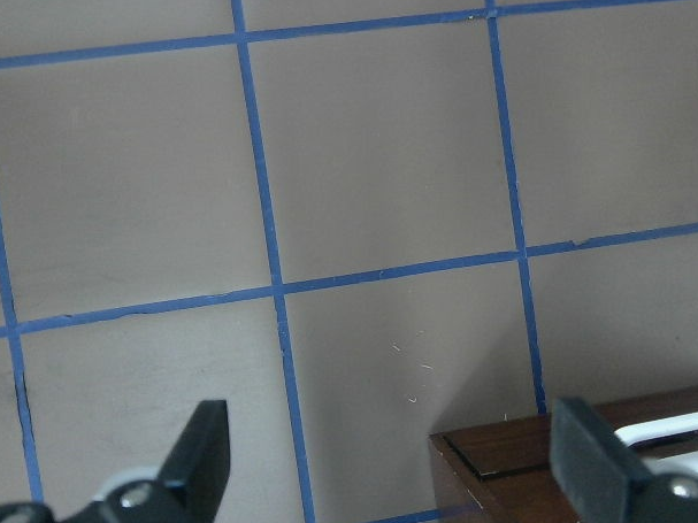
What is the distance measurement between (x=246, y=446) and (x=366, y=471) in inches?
4.53

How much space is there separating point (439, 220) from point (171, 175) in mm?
259

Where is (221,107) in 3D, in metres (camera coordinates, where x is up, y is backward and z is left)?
(0.146, -0.503, 0.121)

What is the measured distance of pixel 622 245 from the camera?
535 mm

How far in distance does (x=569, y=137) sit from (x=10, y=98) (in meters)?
0.536

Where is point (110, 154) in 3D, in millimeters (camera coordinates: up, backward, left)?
(99, -492, 221)

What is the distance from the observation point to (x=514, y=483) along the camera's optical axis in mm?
420

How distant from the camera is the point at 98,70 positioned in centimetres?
49.3

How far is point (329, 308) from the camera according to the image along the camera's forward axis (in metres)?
0.507

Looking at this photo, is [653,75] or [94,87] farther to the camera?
[653,75]

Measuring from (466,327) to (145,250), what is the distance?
31.3 centimetres

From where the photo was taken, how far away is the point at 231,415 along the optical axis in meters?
0.495

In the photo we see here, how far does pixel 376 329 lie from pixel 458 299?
85 millimetres

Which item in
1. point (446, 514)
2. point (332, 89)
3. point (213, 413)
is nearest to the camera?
point (213, 413)

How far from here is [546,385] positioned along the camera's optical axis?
524 mm

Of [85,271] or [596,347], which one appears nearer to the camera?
[85,271]

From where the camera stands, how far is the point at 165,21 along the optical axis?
500mm

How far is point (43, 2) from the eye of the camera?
0.491 metres

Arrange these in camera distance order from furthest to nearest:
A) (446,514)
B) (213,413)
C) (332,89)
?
(332,89), (446,514), (213,413)

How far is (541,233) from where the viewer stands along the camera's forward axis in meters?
0.528

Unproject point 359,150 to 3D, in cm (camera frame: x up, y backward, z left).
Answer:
(10.8, -51.4, -1.0)

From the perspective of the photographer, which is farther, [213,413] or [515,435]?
[515,435]

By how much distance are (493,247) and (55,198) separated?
1.364 ft
